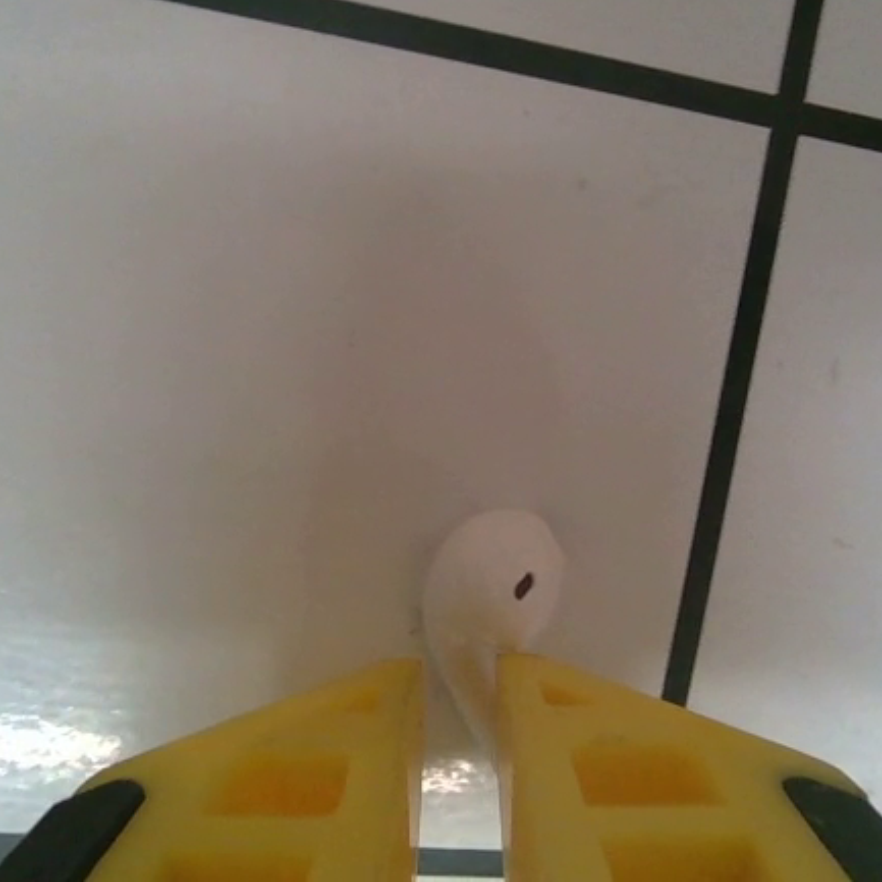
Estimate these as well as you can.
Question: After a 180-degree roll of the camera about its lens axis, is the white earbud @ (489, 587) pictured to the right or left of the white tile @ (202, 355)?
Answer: left

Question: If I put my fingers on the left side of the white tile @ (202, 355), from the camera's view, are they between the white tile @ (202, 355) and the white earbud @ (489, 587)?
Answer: no

